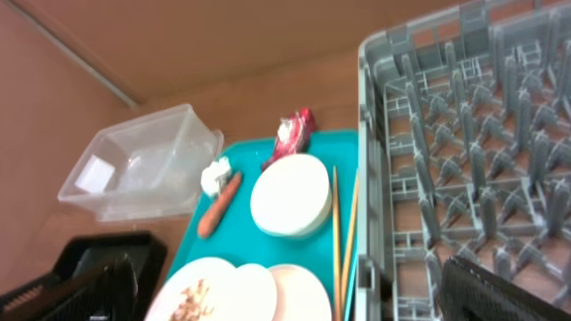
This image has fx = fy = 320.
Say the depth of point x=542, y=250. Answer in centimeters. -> 30.6 centimeters
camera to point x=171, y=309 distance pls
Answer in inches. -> 18.8 inches
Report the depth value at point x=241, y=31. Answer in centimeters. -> 67.2 centimeters
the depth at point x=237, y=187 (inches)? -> 21.8 inches
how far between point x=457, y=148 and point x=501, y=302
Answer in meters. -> 0.370 meters
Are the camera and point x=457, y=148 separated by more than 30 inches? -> no
